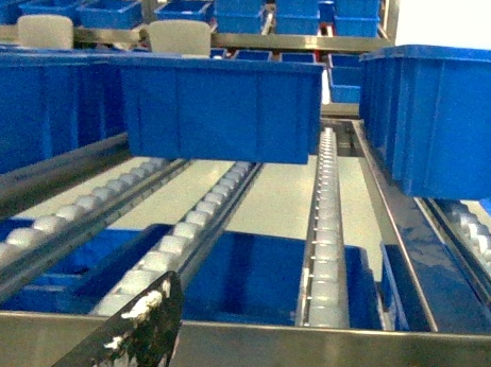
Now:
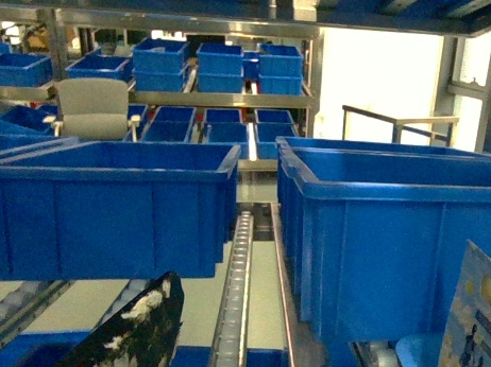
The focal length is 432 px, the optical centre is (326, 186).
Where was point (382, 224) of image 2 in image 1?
[474, 87]
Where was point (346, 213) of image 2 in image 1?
[442, 74]
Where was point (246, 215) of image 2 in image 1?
[328, 131]
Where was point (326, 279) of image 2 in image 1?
[419, 137]
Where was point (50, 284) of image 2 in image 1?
[171, 163]
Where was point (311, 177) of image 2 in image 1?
[410, 45]
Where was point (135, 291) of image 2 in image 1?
[241, 169]
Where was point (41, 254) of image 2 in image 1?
[164, 135]
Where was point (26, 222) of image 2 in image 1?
[153, 106]
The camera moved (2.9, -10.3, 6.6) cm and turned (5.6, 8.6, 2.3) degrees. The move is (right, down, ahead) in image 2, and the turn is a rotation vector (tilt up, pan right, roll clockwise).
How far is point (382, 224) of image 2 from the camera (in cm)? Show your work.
Same point in image 1: (474, 87)
Lens distortion: small
With the camera's turn undone = (474, 87) rotated by (-5.6, -8.6, -2.3) degrees = (400, 129)
Shift in y = 129 - 224 = -95 px
Pixels from centre = 129 - 186 = -57 px
Depth = (focal length * move down - pixels from centre * move ahead) / shift = (432 * (-10.3) - (-57) * 6.6) / (-95) = (-4449.6 - (-376.2)) / (-95) = -4073.4 / (-95) = 42.9 cm
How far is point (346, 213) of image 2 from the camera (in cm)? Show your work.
Same point in image 1: (442, 74)
Lens distortion: small
With the camera's turn undone = (442, 74) rotated by (-5.6, -8.6, -2.3) degrees = (370, 117)
Shift in y = 117 - 213 = -96 px
Pixels from centre = 117 - 186 = -69 px
Depth = (focal length * move down - pixels from centre * move ahead) / shift = (432 * (-10.3) - (-69) * 6.6) / (-96) = (-4449.6 - (-455.4)) / (-96) = -3994.2 / (-96) = 41.6 cm
